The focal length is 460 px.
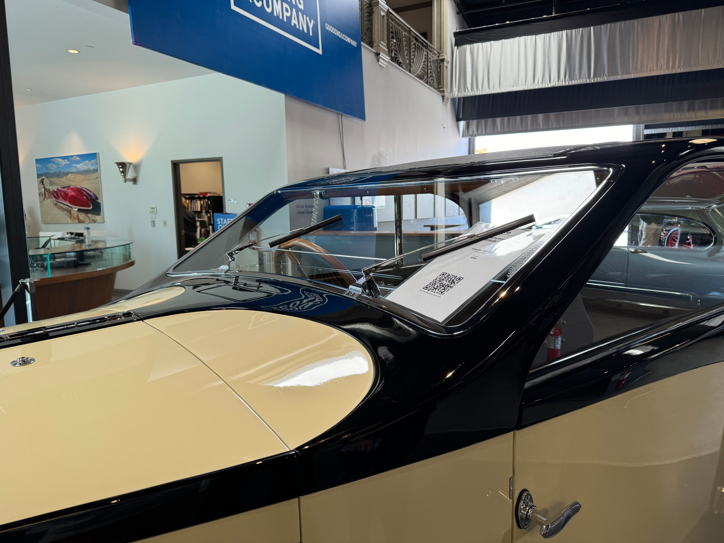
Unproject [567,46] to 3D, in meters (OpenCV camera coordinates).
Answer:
(4.19, -4.60, 9.41)

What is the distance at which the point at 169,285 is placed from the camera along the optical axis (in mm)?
1169

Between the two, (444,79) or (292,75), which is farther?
(444,79)

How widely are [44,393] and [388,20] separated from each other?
831 centimetres

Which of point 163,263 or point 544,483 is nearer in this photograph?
point 544,483

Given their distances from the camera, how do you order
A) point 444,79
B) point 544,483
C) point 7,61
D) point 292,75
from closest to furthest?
point 544,483 < point 7,61 < point 292,75 < point 444,79

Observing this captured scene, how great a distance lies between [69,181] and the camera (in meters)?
7.50

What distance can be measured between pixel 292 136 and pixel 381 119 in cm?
262

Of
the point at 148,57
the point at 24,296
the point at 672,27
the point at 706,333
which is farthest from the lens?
the point at 672,27

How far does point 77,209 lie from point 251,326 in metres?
8.17

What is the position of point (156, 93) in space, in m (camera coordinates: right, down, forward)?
(-2.89, -2.50, 6.47)

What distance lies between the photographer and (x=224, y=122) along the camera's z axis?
19.4 feet

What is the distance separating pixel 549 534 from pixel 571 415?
0.16m

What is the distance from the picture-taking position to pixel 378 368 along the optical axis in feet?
1.98

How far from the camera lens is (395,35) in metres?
8.05

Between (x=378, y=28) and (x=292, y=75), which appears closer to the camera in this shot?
(x=292, y=75)

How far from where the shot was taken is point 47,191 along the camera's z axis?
786 centimetres

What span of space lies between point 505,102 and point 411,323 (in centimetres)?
1145

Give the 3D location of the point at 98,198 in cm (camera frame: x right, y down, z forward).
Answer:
(-413, -114, 720)

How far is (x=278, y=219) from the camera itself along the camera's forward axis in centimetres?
142

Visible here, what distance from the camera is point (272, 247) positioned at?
1.32 m

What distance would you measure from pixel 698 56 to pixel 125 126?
32.8ft

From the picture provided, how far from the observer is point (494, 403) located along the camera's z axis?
0.59 metres
